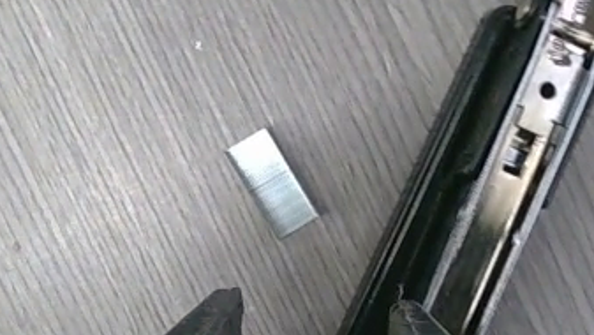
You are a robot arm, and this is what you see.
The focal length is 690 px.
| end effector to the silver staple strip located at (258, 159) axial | 5 cm |
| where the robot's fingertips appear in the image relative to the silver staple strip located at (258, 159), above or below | below |
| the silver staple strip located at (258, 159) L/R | left |
